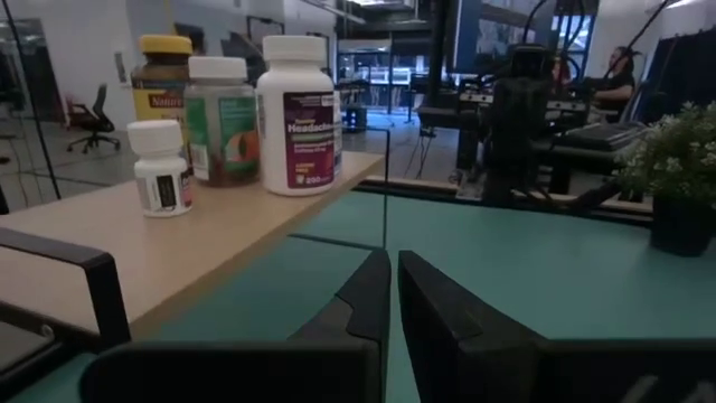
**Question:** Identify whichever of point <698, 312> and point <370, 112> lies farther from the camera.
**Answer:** point <370, 112>

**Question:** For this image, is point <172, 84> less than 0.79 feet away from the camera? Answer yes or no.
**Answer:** no

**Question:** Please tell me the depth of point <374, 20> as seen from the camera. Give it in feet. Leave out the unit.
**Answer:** 15.6

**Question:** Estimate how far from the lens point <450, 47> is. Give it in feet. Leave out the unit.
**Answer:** 3.8

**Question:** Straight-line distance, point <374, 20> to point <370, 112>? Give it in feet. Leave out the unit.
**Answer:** 3.9

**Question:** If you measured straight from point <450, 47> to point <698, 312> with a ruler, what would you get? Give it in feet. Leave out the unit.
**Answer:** 3.2

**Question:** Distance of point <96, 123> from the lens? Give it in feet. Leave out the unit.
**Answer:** 15.7

